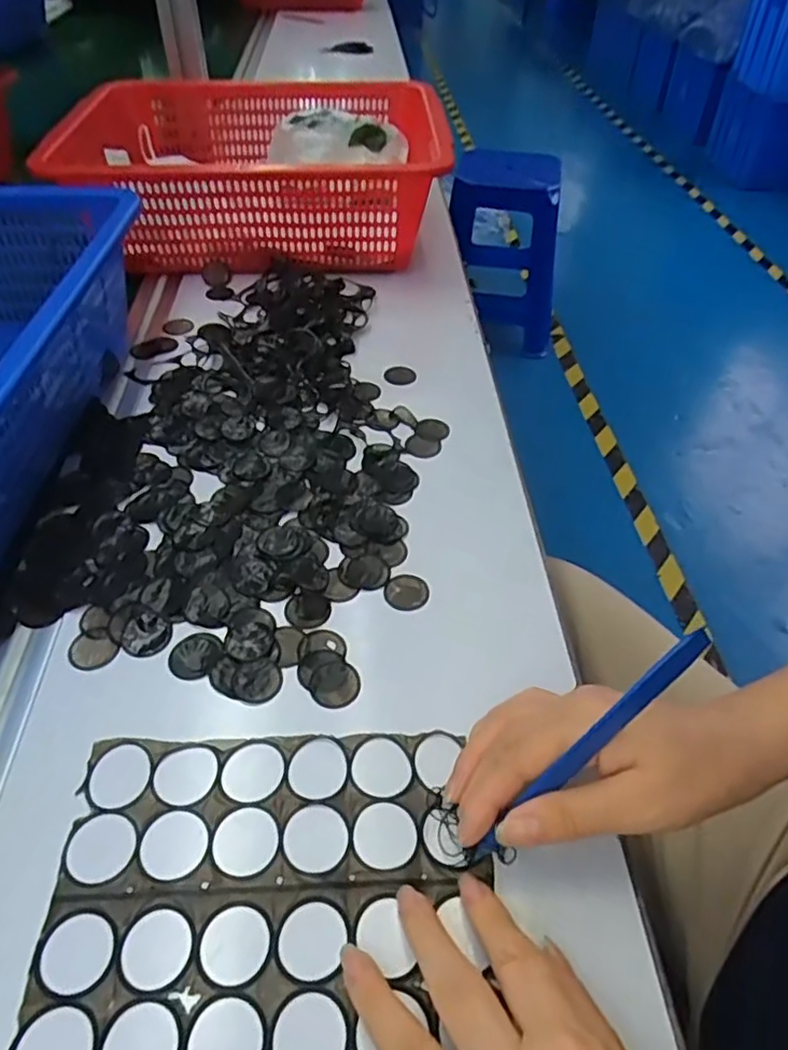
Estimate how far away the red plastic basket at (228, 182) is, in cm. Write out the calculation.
Edges: (26, 165), (454, 165)
True size parallel to the image plane ≈ 47.5 cm
Size in pixels = 454 − 26 = 428 px
Focal length ≈ 660 px
Distance from the camera = focal length × true size ÷ size in pixels = 660 × 47.5 ÷ 428 = 73.2 cm
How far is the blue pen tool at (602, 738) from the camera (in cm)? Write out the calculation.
Edges: (474, 854), (706, 632)
True size parallel to the image plane ≈ 13.4 cm
Size in pixels = √((706 − 474)² + (854 − 632)²) = 321 px
Distance from the camera = focal length × true size ÷ size in pixels = 660 × 13.4 ÷ 321 = 27.6 cm
